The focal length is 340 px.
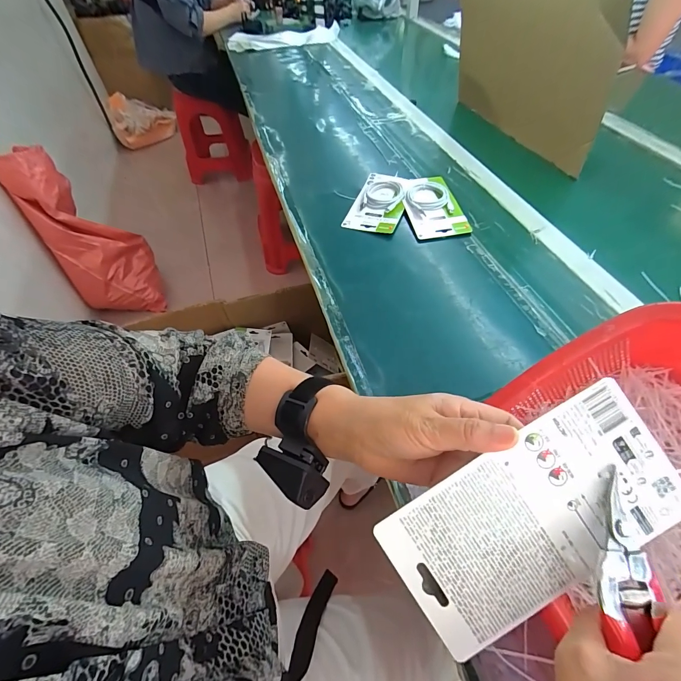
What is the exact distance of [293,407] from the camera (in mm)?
288

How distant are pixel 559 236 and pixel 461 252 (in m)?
0.185

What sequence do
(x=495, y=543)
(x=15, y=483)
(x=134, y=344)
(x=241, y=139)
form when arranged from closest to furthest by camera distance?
(x=15, y=483) → (x=495, y=543) → (x=134, y=344) → (x=241, y=139)

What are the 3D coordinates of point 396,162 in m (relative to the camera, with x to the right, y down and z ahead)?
(0.129, -0.408, 0.781)

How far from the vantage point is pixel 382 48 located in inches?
66.14

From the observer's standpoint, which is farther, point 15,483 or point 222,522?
point 222,522

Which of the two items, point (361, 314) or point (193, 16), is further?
point (193, 16)

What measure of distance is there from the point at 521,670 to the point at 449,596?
0.134 m

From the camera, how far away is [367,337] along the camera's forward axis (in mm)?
511

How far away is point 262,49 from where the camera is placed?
1382mm

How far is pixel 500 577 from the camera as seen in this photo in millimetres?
218

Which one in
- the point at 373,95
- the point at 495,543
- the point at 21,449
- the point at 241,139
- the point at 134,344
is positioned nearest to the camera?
the point at 21,449

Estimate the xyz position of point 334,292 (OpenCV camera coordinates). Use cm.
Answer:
(-0.8, -7.7, 54.6)

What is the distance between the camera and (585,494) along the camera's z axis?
0.705ft

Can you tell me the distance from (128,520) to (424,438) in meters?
0.195

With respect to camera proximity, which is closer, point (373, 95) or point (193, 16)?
point (373, 95)

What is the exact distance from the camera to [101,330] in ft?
0.943

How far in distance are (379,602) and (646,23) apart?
6.343ft

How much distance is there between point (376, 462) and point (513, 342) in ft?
1.010

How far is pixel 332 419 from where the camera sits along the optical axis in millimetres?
270

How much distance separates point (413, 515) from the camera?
0.725 feet

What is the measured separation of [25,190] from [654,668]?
65.59 inches

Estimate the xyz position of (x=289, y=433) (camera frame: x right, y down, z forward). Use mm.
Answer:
(-42, 78, 293)
